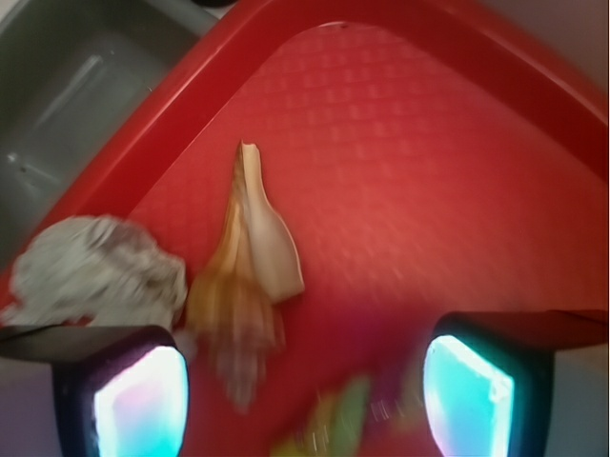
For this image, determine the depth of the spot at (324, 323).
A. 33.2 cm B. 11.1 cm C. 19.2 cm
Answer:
B
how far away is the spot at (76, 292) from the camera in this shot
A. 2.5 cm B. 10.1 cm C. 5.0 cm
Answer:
B
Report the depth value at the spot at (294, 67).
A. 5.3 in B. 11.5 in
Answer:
A
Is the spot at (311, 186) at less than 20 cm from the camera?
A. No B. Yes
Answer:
B
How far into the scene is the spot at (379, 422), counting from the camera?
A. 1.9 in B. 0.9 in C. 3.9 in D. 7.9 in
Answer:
C
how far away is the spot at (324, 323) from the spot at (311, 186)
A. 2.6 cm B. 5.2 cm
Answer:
B
